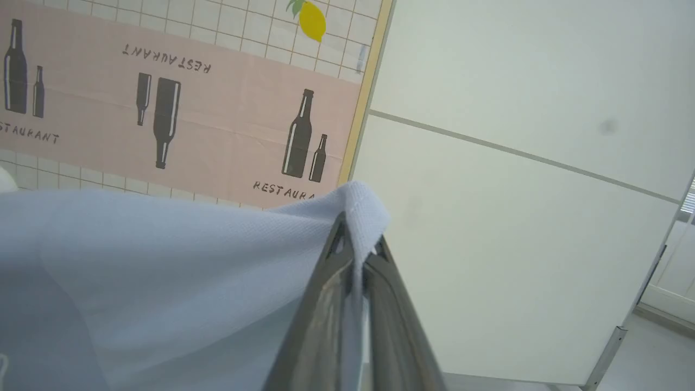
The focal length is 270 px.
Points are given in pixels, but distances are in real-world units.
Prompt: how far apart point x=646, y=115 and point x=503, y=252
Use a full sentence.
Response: Measured point to point, point x=646, y=115 and point x=503, y=252 are 555 mm apart.

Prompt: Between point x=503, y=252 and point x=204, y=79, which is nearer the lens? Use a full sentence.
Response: Between point x=204, y=79 and point x=503, y=252, the one that comes first in depth is point x=204, y=79.

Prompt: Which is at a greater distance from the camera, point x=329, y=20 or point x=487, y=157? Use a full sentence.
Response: Between point x=329, y=20 and point x=487, y=157, the more distant from the lens is point x=487, y=157.

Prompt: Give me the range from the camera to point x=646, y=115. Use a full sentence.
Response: From where the picture was taken, point x=646, y=115 is about 715 mm away.

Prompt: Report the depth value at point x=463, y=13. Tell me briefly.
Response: Along the camera's viewing axis, point x=463, y=13 is 607 mm out.

